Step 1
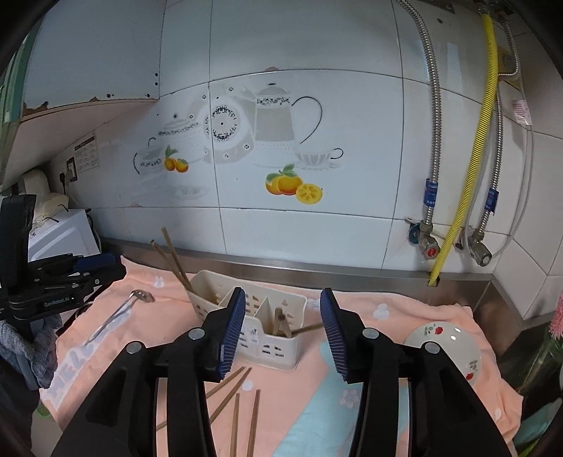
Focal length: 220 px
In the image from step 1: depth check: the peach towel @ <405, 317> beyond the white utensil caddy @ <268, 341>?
Yes.

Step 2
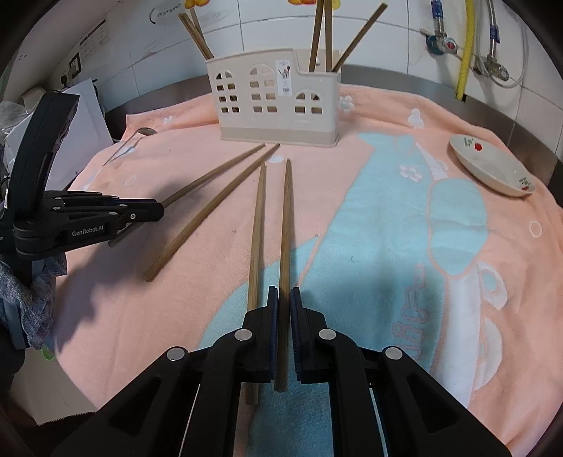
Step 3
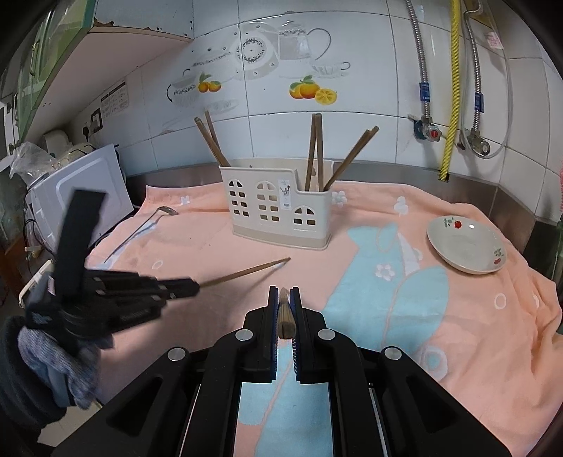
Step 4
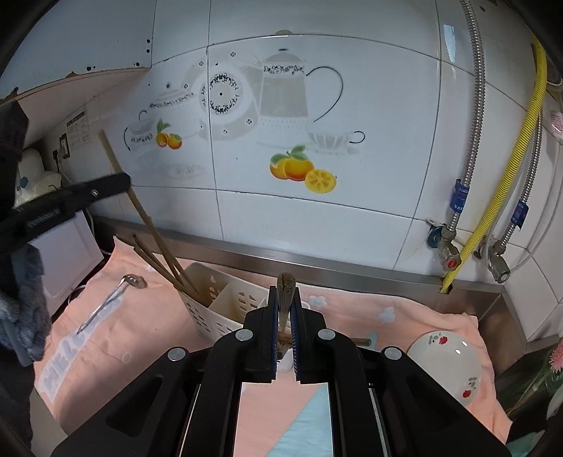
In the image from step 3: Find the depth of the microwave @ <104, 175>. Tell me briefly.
Approximately 458 millimetres.

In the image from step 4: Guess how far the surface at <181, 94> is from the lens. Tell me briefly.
Close to 266 millimetres.

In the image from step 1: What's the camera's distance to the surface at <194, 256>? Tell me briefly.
Depth: 467 millimetres.

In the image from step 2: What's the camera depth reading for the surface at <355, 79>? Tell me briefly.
302 millimetres or so.

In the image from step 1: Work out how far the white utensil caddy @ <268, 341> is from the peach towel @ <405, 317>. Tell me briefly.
Close to 297 millimetres.

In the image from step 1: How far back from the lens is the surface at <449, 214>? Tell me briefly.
Maybe 312 millimetres.

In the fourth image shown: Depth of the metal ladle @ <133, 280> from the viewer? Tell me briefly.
Maybe 425 millimetres.

